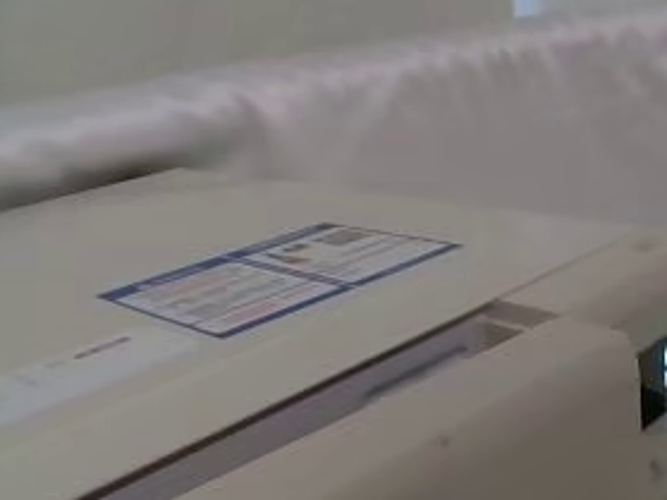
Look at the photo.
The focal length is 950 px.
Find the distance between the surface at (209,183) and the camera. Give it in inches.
18.0
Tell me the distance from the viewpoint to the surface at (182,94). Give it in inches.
19.9
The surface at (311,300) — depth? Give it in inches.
10.2
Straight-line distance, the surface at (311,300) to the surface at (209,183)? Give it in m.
0.209
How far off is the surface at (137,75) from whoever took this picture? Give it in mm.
614
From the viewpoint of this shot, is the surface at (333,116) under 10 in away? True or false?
False
